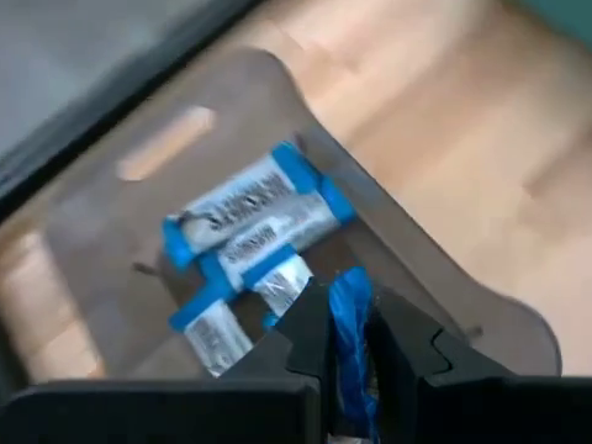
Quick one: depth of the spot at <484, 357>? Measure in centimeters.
6.4 centimeters
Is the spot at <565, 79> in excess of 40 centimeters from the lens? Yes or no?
no
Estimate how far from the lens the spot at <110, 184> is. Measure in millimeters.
286 millimeters
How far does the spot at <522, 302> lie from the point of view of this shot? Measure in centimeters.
20.3 centimeters
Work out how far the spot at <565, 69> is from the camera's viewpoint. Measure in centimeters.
23.8 centimeters
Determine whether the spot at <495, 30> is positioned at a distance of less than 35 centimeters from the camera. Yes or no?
yes
